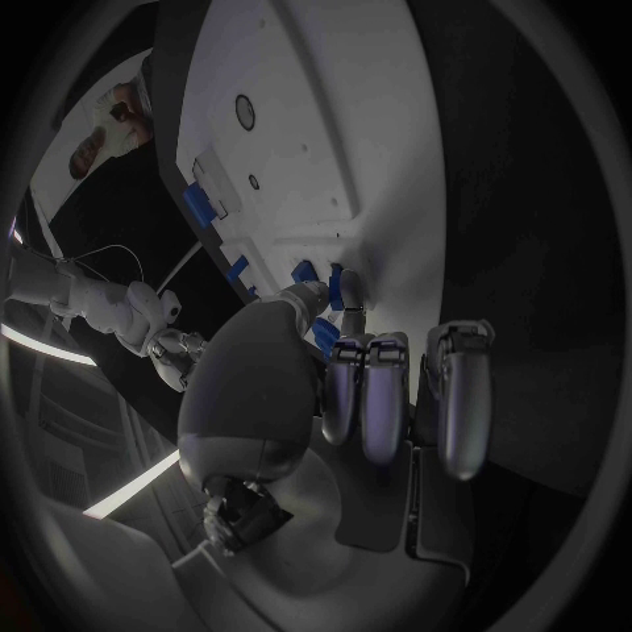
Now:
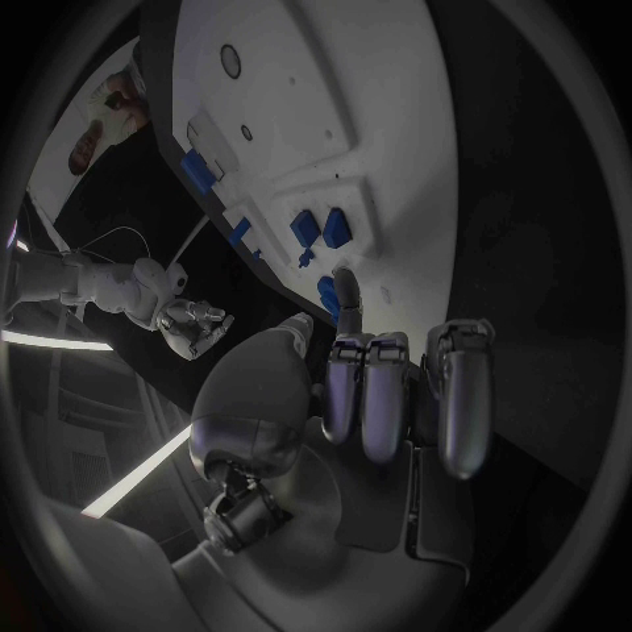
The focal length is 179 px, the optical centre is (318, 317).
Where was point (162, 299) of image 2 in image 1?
[154, 327]
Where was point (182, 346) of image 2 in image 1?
[172, 377]
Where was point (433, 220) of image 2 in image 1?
[423, 279]
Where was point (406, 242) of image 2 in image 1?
[397, 296]
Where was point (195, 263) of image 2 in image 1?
[187, 294]
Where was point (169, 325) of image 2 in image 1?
[160, 354]
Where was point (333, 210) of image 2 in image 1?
[333, 265]
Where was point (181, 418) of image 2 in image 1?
[162, 445]
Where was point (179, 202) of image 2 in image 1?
[174, 226]
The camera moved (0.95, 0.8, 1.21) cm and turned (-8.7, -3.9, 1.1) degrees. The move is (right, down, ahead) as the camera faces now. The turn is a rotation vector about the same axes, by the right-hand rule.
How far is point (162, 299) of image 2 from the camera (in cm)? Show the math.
Same point in image 1: (154, 327)
Lens distortion: too large to triangulate
Depth ≈ 28.3 cm
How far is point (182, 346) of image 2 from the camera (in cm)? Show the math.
Same point in image 1: (172, 377)
Lens distortion: too large to triangulate
Depth ≈ 29.9 cm
